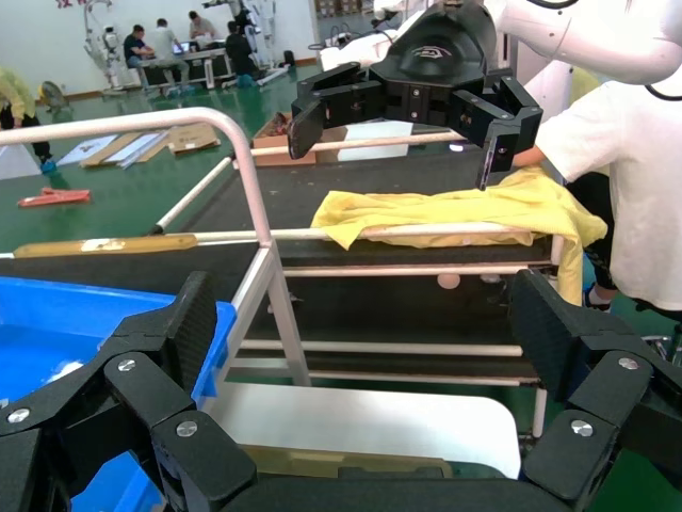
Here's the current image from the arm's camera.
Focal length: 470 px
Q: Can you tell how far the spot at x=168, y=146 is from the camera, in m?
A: 5.38 m
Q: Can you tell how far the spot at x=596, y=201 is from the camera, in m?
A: 1.42 m
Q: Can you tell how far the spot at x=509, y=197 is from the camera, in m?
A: 1.20 m
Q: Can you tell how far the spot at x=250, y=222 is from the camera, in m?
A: 1.44 m
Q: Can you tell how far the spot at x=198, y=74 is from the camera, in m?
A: 6.75 m
